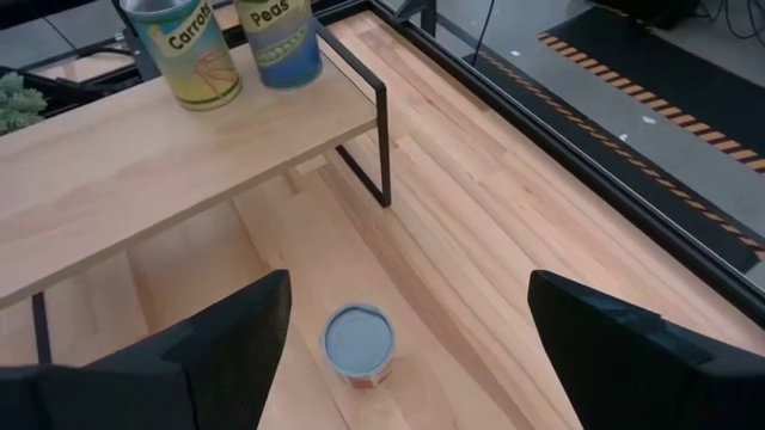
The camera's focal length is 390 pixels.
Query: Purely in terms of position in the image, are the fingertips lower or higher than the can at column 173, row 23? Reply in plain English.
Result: In the image, the fingertips appear lower than the can at column 173, row 23.
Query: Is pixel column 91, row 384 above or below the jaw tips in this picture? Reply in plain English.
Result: Pixel column 91, row 384 appears below the jaw tips in the picture.
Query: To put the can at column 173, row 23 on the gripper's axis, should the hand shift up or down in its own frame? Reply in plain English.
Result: In the end effector's frame, pointing straight at the can at column 173, row 23 requires the gripper to move up.
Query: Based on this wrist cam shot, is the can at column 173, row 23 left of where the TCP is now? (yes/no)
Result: yes
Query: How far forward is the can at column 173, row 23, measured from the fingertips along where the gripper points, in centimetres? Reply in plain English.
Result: Depth-wise, along the approach, the can at column 173, row 23 lies in front of the fingers by 25.8 centimetres.
